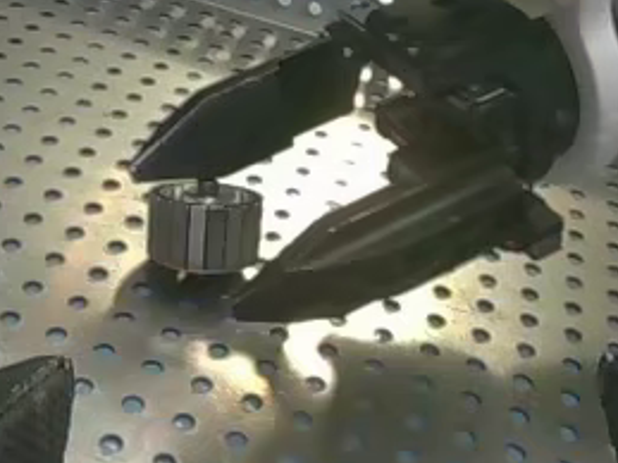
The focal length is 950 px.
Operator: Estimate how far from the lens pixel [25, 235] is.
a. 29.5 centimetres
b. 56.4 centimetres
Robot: a. 29.5 centimetres
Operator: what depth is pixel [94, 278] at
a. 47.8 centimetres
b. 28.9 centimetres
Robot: b. 28.9 centimetres
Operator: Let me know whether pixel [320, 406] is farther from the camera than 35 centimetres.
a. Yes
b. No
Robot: b. No
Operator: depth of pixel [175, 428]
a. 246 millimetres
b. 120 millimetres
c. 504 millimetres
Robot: a. 246 millimetres
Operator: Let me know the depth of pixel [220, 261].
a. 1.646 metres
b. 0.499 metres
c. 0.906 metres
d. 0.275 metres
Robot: d. 0.275 metres
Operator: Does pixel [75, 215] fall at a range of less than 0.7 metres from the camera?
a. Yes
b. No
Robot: a. Yes
